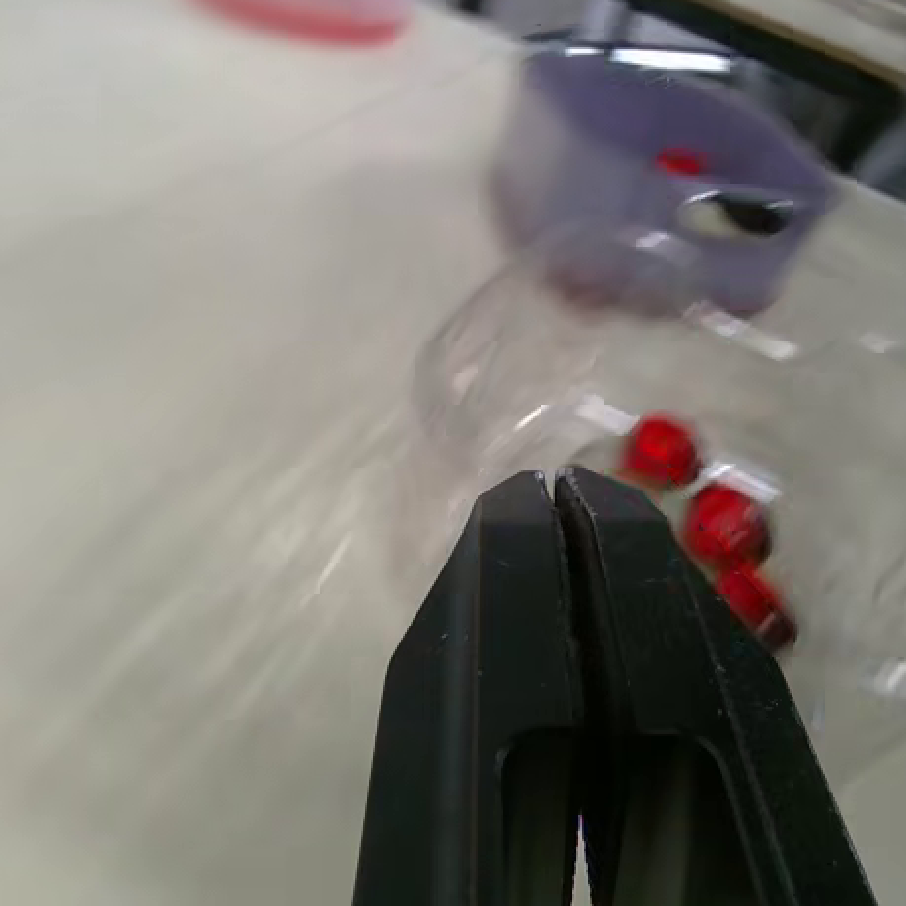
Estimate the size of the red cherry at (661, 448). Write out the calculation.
Physical size: about 2.7 cm
Edges: (661, 415), (661, 486)
Apparent size = 486 - 415 = 71 px
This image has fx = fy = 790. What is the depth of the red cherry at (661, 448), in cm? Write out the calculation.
Distance = focal length * physical size / apparent size = 790 * 2.7 / 71 = 30.0 cm
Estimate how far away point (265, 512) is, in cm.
23.6
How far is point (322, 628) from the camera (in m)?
0.213
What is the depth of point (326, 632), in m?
0.213
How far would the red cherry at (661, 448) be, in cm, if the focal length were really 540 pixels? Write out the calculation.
Distance = focal length * physical size / apparent size = 540 * 2.7 / 71 = 20.5 cm
